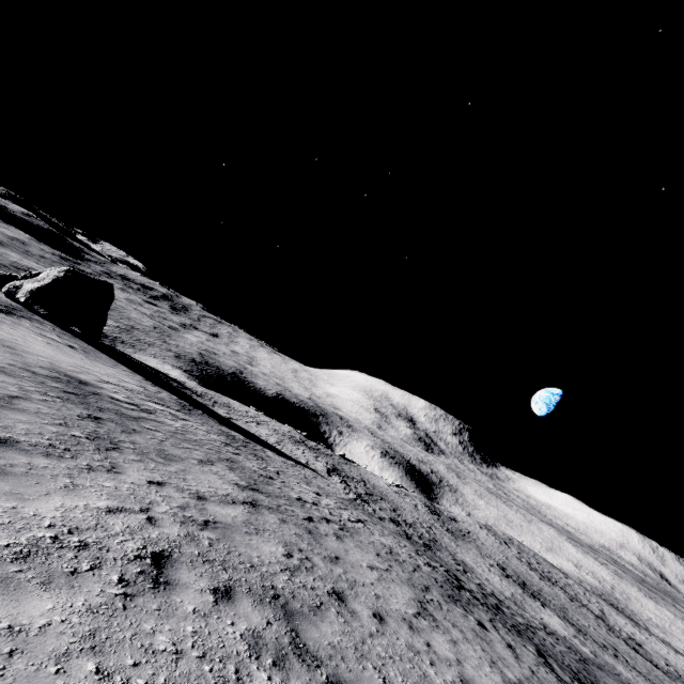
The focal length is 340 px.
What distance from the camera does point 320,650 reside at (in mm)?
4879

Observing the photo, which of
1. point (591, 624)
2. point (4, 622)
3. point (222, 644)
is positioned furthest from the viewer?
point (591, 624)

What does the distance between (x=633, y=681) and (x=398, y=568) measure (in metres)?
27.4

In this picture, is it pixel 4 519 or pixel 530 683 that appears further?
pixel 530 683

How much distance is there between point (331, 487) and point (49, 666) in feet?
103

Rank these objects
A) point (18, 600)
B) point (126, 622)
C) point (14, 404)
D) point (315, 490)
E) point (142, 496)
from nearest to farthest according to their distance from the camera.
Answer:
point (18, 600)
point (126, 622)
point (142, 496)
point (14, 404)
point (315, 490)

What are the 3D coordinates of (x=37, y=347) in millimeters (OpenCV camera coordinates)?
(-16156, 312, 18172)

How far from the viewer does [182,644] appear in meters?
3.56

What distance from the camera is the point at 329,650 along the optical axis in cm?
502

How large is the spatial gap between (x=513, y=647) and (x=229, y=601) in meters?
12.0

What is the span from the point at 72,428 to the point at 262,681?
8.35 m

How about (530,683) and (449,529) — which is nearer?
(530,683)

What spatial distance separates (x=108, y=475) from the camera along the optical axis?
23.5ft

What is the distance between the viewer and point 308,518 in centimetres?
1275

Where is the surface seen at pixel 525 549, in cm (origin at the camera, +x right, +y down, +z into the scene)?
(3370, 3822, 6288)

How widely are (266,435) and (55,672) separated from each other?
38253 millimetres

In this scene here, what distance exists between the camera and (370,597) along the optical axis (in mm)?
8172

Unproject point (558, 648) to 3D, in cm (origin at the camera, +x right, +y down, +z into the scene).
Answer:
(1136, 1607, 1795)

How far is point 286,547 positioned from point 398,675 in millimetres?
3724

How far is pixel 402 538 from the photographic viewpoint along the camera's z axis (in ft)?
84.1

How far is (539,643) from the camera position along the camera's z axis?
15148mm

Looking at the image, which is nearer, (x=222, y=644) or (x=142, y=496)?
(x=222, y=644)

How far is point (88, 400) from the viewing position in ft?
42.1
